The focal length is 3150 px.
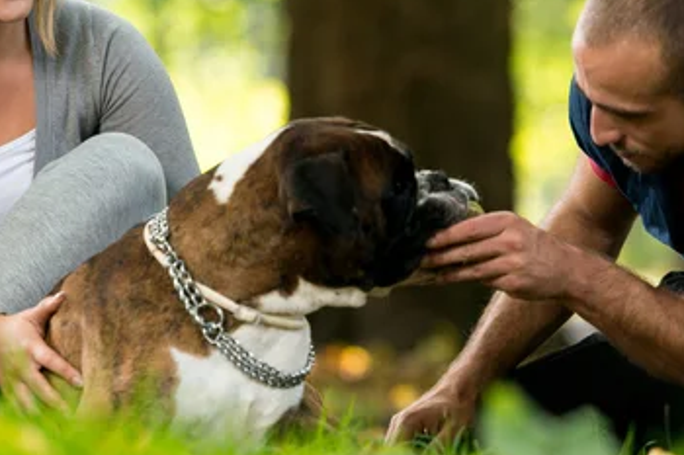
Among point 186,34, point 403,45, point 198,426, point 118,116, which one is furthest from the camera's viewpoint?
point 186,34

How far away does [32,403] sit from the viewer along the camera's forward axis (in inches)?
358

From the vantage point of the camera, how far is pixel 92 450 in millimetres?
6006

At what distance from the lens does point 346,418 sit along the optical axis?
9.12 meters

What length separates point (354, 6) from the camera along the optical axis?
68.8 feet

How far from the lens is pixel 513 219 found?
8.90 metres

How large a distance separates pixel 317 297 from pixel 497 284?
61cm

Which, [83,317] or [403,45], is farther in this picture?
[403,45]

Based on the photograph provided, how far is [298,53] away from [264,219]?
1240 cm

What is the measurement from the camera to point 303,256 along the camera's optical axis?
359 inches

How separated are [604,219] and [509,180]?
387 inches

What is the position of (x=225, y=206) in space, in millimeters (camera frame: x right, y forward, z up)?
(-337, 9128, 62)

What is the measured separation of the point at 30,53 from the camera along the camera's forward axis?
1127 centimetres

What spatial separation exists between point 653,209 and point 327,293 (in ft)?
5.22

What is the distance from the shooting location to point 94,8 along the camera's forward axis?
1155 cm

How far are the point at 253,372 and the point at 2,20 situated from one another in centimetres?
211

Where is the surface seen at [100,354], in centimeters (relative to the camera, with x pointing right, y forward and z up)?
(-70, 919, -37)

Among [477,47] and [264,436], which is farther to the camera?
[477,47]

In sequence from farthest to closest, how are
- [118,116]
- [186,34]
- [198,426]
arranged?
[186,34] > [118,116] > [198,426]

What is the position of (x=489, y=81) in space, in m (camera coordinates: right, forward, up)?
(0.98, 20.97, 0.98)

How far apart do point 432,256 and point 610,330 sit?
2.40 feet

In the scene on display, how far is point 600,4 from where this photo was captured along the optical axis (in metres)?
9.41
